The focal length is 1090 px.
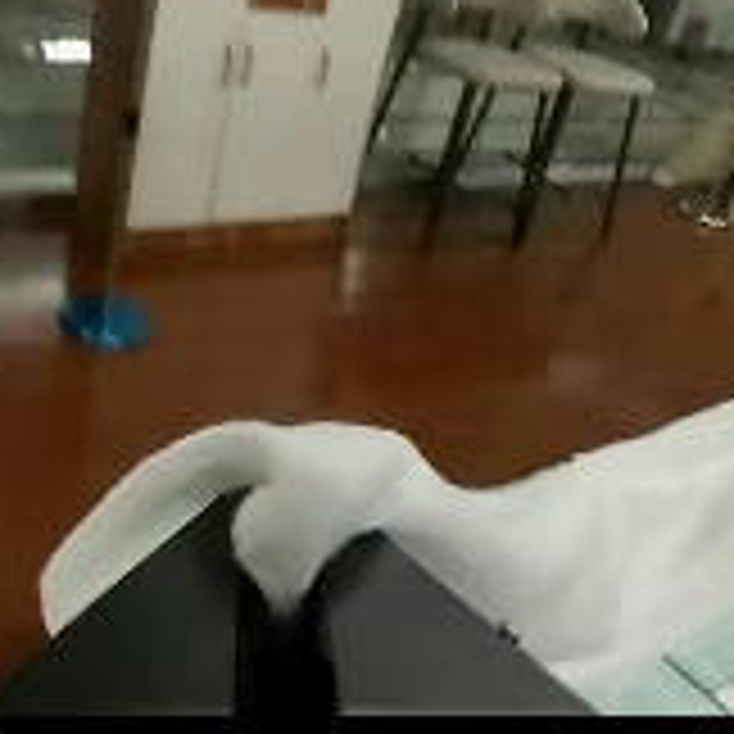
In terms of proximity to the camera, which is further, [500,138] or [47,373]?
[500,138]

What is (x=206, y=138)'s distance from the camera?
2.831 metres

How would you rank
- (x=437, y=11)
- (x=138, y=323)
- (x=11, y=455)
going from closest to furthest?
(x=11, y=455), (x=138, y=323), (x=437, y=11)

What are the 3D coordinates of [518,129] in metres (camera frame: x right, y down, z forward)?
(0.540, -0.851, 3.919)

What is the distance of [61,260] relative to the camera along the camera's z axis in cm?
265.6

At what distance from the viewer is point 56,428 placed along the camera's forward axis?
204.9cm

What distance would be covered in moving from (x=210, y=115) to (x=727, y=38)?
7.787 feet

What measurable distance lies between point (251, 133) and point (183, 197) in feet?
0.850

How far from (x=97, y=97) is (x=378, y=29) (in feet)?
2.814

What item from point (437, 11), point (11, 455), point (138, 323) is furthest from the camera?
point (437, 11)

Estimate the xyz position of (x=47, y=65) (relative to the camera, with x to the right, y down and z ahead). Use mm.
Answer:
(-795, -753, 2661)

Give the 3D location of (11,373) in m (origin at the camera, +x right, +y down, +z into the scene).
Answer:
(-0.723, 0.014, 2.175)

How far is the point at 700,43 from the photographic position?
4221 mm

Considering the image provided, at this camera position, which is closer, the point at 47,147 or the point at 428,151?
the point at 47,147

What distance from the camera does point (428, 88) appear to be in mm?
3566

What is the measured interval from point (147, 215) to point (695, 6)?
2.427 meters

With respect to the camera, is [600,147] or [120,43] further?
[600,147]

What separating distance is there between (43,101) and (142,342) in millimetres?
740

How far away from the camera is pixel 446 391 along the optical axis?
2.611m

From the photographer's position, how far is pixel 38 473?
6.285 ft

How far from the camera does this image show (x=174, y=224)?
289.6 centimetres

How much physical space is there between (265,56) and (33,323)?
3.198 feet

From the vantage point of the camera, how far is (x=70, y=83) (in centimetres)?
273.1
